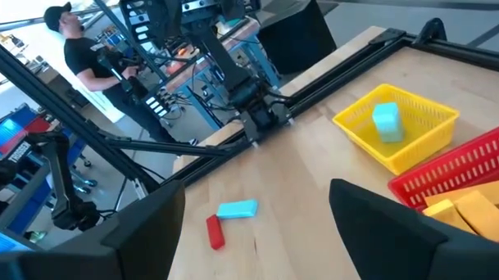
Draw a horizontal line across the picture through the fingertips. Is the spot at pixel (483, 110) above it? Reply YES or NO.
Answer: YES
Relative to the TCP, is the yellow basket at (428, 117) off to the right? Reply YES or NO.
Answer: YES
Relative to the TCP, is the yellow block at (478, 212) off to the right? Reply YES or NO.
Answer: YES
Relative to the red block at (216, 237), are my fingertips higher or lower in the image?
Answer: higher
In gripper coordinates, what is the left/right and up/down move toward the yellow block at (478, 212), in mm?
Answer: right 246 millimetres and down 108 millimetres
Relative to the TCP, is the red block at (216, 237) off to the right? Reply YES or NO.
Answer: NO
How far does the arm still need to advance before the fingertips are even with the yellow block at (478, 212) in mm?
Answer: roughly 140 millimetres
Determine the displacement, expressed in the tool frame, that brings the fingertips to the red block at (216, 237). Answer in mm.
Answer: left 51 millimetres, down 290 millimetres and forward 321 millimetres
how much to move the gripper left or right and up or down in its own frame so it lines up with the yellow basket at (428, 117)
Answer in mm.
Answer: right 278 millimetres and down 43 millimetres
